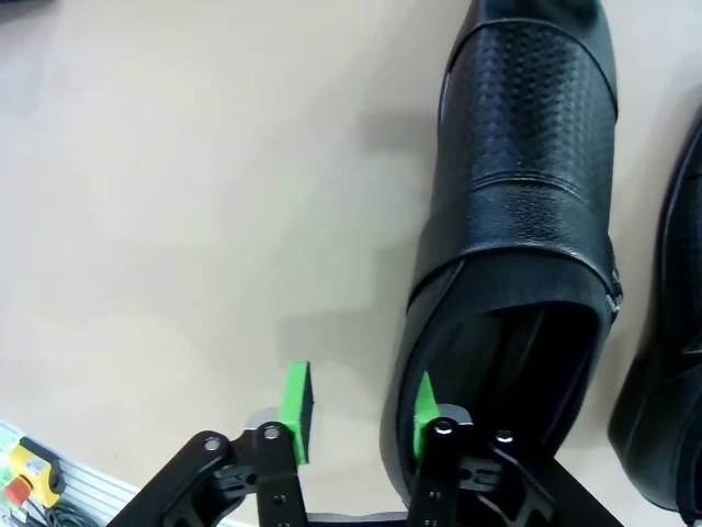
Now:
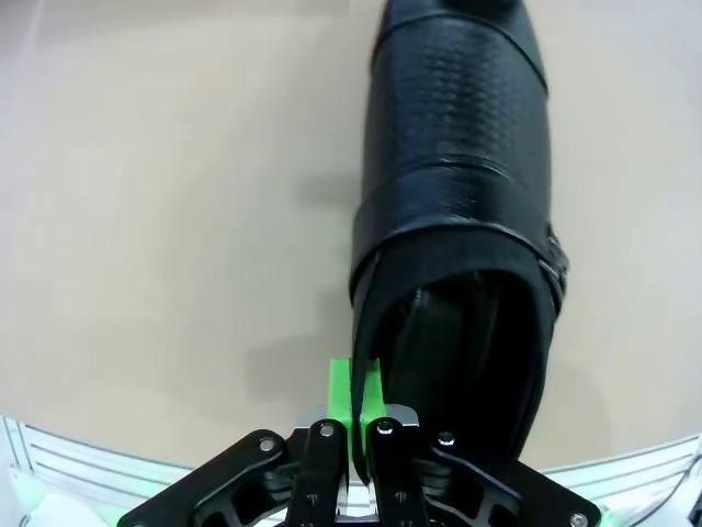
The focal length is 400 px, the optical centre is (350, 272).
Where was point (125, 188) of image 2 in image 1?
out of view
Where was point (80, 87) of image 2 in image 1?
out of view
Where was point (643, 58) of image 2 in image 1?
[336, 120]
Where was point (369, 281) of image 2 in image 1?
on the gripper
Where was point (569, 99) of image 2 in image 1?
[190, 191]
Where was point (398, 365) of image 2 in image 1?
moved
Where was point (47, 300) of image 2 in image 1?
out of view
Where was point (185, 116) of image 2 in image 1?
out of view
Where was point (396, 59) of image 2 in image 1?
moved
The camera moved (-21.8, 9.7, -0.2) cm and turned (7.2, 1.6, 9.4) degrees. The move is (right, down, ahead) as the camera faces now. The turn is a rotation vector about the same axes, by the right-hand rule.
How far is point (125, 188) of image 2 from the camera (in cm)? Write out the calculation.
Match in image 1: out of view, so can't triangulate
Depth: about 19.5 cm
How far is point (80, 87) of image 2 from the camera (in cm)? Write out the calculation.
Match in image 1: out of view, so can't triangulate
Depth: about 18.4 cm
